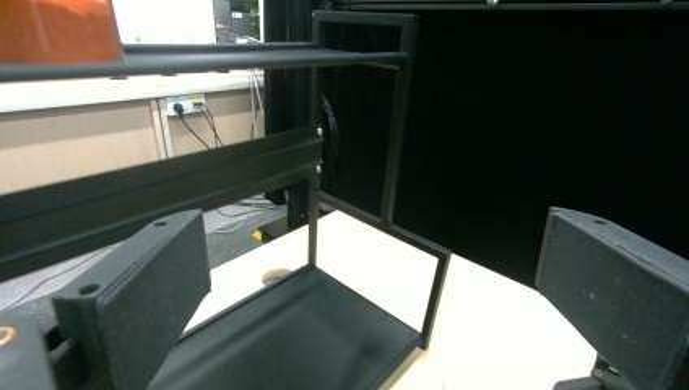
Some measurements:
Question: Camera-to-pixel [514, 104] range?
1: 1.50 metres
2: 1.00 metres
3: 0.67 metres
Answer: 2

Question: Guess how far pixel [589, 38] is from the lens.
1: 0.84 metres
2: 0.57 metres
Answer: 1

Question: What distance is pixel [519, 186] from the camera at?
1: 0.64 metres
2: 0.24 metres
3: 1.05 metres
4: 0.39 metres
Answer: 3

